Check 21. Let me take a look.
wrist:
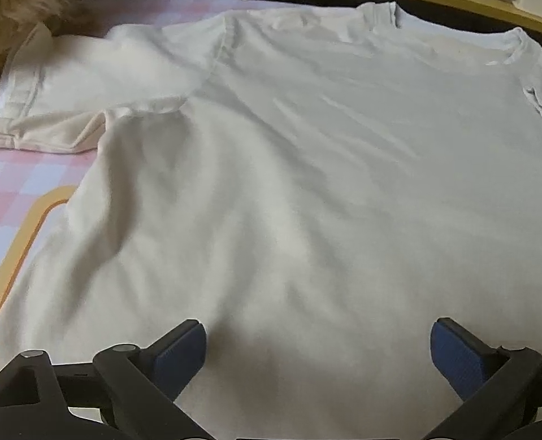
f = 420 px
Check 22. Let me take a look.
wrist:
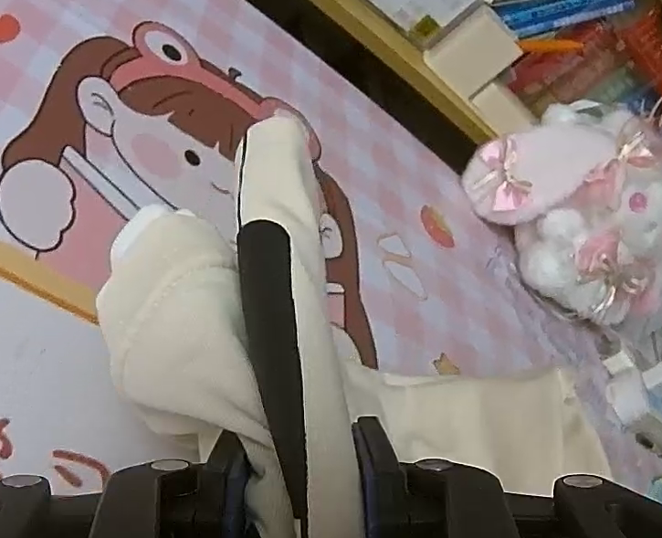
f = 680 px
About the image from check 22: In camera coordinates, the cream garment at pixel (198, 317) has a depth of 13.8 centimeters.
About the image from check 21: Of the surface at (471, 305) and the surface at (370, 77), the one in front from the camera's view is the surface at (471, 305).
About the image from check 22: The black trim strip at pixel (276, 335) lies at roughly 13.0 centimeters from the camera.
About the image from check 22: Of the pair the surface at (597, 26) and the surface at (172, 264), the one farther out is the surface at (597, 26).
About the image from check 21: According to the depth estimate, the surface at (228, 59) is 33.5 centimeters from the camera.
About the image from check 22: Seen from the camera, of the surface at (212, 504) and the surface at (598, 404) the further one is the surface at (598, 404).
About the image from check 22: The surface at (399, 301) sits 39.8 centimeters from the camera.
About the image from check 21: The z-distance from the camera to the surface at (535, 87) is 34.8 centimeters.
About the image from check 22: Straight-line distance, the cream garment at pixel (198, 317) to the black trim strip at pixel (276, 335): 1.9 centimeters.
